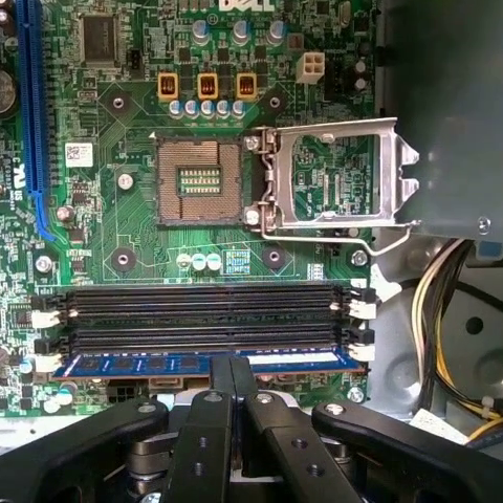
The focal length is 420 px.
Cutting the print down the middle and keeping only the left piece, would you still have most of the ram?
A) yes B) no
Answer: A) yes
I want a half-size crop that includes the ram. Which half do I discard, right or left?
A) right B) left
Answer: A) right
With scissors working down from the picture's top, which of the ram or the open processor socket do they reach first?
A) the open processor socket B) the ram
Answer: A) the open processor socket
In OpenGL-style texture coordinates with v = 0 at the bottom of the image, which has the smaller v, the open processor socket or the ram?
A) the open processor socket B) the ram
Answer: B) the ram
